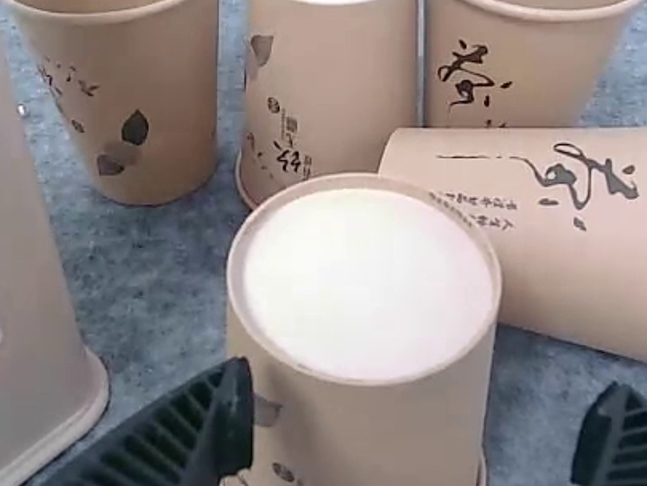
Input: What is the true 3D distance from pixel (251, 304) to pixel (163, 254) (cm)? No need to be exact. Leave out the unit.
Output: 11
Input: Is the distance from the camera to pixel (467, 430) greater than the distance to pixel (398, 75)? (Y/N)
Output: N
Input: Pixel (163, 254): less than 10cm from camera? (Y/N)
Output: N
Input: Camera-wise, pixel (251, 304) or pixel (534, 366), which is closer?
Output: pixel (251, 304)
Input: How much distance separates the camera from pixel (408, 42) (cm)? No need to be exact. Leave out the unit.
Output: 23
Input: What is the distance between pixel (467, 430) and pixel (213, 317), measured point to point (cm)? No need to be exact. Leave out the unit.
Output: 10
